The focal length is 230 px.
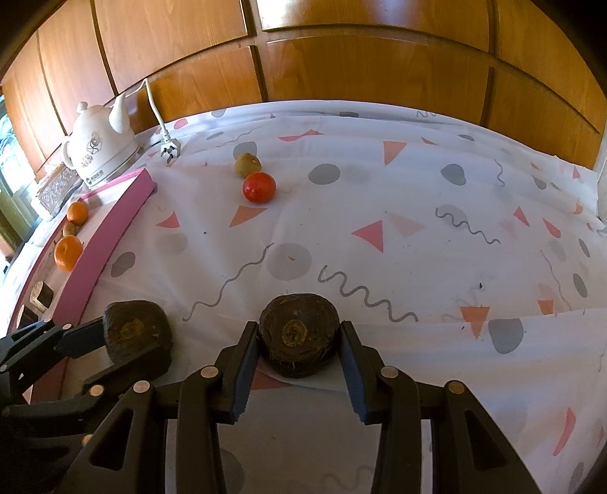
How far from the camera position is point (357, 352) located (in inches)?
3.48

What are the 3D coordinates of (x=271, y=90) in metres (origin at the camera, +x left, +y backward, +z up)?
(0.045, -0.312, 0.295)

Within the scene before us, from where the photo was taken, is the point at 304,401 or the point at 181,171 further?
the point at 181,171

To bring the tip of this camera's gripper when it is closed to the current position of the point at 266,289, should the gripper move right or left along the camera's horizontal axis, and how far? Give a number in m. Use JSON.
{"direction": "left", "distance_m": 0.021}

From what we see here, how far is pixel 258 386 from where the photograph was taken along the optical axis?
10.7 cm

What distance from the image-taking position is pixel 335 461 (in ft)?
0.261

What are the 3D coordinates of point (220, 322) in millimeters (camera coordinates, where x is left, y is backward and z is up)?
(46, -131, -34)

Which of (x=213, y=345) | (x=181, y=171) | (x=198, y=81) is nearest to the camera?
(x=213, y=345)

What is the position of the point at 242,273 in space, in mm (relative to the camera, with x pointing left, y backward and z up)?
(37, -152, -6)

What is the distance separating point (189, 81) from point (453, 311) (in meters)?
0.512

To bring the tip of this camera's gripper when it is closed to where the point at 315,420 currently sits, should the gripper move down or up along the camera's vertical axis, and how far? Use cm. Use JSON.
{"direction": "down", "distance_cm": 3.8}

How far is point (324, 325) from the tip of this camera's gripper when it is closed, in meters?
0.027

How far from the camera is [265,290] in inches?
5.62

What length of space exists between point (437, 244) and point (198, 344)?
0.175m

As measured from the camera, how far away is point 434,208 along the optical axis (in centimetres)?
17.2

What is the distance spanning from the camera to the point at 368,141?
0.683 feet

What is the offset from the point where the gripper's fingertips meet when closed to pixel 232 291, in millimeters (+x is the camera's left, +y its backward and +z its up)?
(43, -15, 20)

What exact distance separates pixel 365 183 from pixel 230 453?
22.3cm

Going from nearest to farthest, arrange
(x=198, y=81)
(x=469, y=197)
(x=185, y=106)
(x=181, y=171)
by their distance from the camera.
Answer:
(x=469, y=197) < (x=181, y=171) < (x=198, y=81) < (x=185, y=106)

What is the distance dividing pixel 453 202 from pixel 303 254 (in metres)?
0.149

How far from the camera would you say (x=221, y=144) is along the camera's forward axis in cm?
28.8

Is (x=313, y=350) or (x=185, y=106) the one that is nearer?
(x=313, y=350)

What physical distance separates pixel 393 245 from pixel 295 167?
12.9 cm

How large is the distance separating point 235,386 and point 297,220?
133mm

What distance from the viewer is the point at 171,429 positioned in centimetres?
9.3

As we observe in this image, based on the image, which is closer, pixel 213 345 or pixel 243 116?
pixel 213 345

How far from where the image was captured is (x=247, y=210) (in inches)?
7.51
